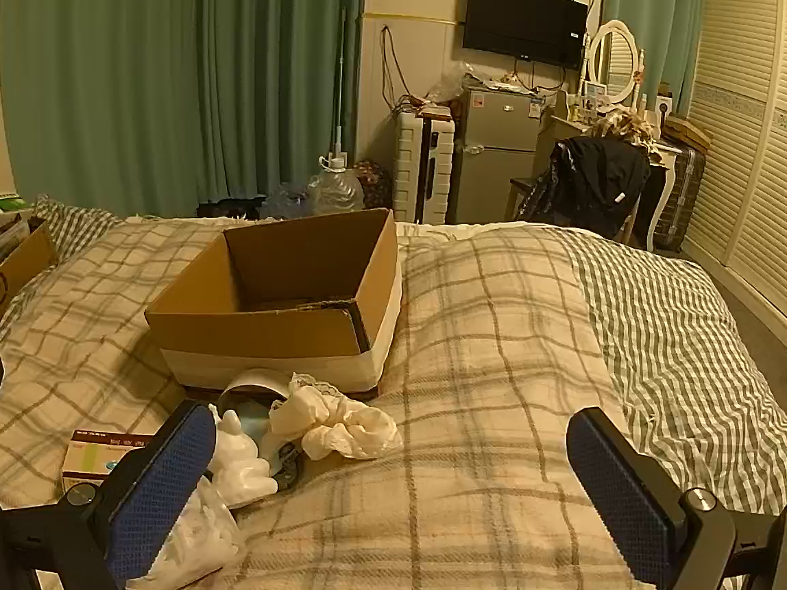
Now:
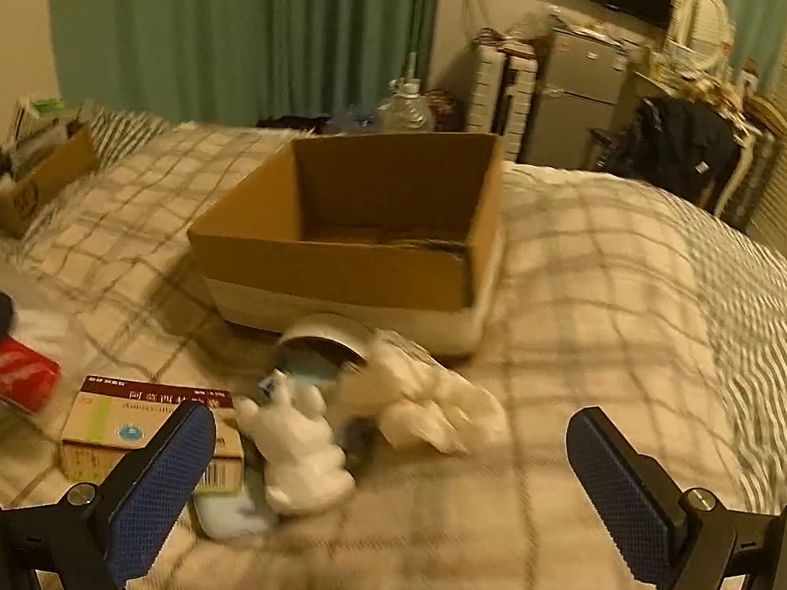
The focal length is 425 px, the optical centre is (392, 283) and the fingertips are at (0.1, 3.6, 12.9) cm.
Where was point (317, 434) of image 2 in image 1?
[254, 455]
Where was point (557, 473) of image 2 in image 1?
[438, 464]
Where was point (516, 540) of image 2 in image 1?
[404, 512]
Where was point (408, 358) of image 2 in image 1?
[319, 392]
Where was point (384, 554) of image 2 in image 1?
[306, 531]
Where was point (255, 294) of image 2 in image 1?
[202, 359]
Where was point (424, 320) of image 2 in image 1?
[333, 365]
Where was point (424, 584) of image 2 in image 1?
[334, 546]
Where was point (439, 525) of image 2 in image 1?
[346, 508]
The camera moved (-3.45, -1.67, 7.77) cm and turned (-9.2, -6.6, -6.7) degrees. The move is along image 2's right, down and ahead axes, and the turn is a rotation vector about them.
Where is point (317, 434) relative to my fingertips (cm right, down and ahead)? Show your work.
Match in image 1: (254, 455)
Lens distortion: too large to triangulate
Depth ≈ 22.1 cm
Right of the camera ≈ -4.1 cm
Down from the camera ≈ 8.3 cm
Offset = (right, down, depth) − fingertips = (-4.1, 8.3, 22.1) − (0.1, 3.6, 12.9) = (-4.2, 4.7, 9.2) cm
Would closing now pinch that exact spot? no
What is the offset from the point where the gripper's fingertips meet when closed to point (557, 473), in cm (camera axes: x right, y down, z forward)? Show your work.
Match in image 1: (438, 464)
Lens distortion: too large to triangulate
Depth ≈ 18.6 cm
Right of the camera ≈ 8.3 cm
Down from the camera ≈ 9.5 cm
Offset = (right, down, depth) − fingertips = (8.3, 9.5, 18.6) − (0.1, 3.6, 12.9) = (8.2, 5.9, 5.7) cm
Would closing now pinch that exact spot? no
